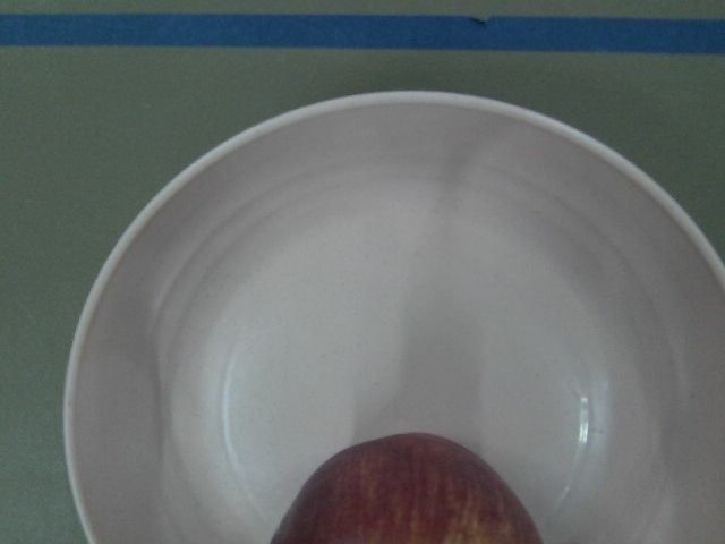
> How far away from the viewer does the spot at pixel (717, 130) sit? Reply in plain English.
Its depth is about 159 millimetres.
> Let me know whether the spot at pixel (182, 295) is farther from the camera than 400 millimetres. Write 1 for yes and 0 for no.
0
> Tell me how far it is between the spot at pixel (1, 270) and the spot at pixel (671, 509). Reply in plain English.
approx 233 millimetres
> distance from camera to the spot at pixel (467, 511)? Reply in plain English.
It's about 133 millimetres away.
> what depth is the spot at pixel (671, 509) at
Reply in plain English.
It's roughly 156 millimetres from the lens.
> The spot at pixel (182, 295) is how far from the spot at pixel (467, 511)? Reply in plain English.
roughly 103 millimetres
> Need the closer of the spot at pixel (1, 270) and the spot at pixel (458, 101) to the camera. Reply in plain English.
The spot at pixel (458, 101), I think.
> Range to the spot at pixel (31, 196)? Reply in plain English.
Looks like 180 millimetres.
